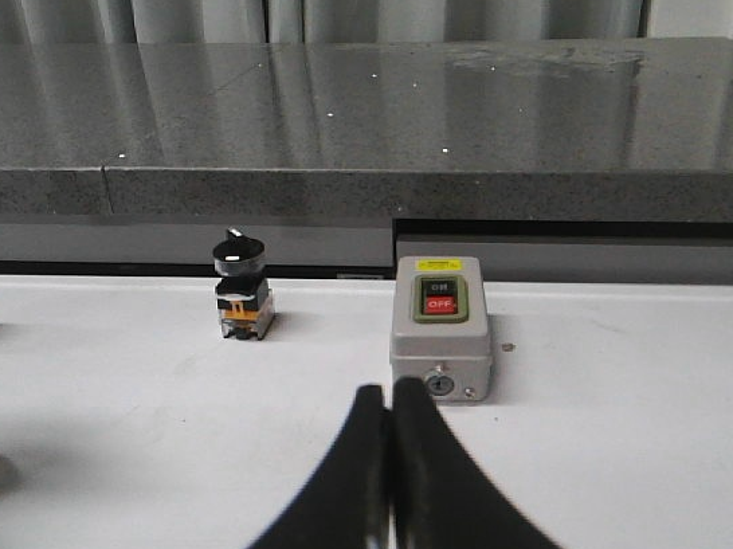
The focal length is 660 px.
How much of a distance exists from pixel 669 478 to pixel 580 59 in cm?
66.6

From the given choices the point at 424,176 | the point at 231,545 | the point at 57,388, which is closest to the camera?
the point at 231,545

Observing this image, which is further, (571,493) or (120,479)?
(120,479)

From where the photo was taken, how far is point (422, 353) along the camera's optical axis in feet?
1.251

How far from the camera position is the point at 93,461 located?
1.221 feet

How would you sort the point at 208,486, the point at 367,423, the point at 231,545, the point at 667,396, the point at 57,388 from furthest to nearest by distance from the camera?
the point at 57,388 → the point at 667,396 → the point at 208,486 → the point at 231,545 → the point at 367,423

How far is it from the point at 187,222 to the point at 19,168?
13.1 centimetres

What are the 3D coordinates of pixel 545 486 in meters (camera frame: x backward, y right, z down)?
(-0.339, 0.091, 0.107)

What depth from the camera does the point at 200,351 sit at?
461 mm

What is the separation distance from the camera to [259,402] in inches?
16.16

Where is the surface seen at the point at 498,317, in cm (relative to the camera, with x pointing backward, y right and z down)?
(-48.2, 9.7, 3.1)

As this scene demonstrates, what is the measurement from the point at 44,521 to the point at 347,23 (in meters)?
0.935

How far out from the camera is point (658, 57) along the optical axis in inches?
33.72

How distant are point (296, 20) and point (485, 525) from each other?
1092 mm

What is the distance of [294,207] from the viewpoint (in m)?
0.509

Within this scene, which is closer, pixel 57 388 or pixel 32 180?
pixel 57 388

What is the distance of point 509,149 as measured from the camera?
526 mm

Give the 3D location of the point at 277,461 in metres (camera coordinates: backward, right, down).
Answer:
(-0.365, -0.048, 0.101)

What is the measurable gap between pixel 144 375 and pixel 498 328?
24.2 centimetres

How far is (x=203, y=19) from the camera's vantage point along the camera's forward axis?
3.573 ft

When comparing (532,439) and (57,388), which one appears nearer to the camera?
(532,439)

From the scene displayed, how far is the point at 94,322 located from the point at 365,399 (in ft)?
1.445

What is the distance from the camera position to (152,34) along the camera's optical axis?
43.47 inches
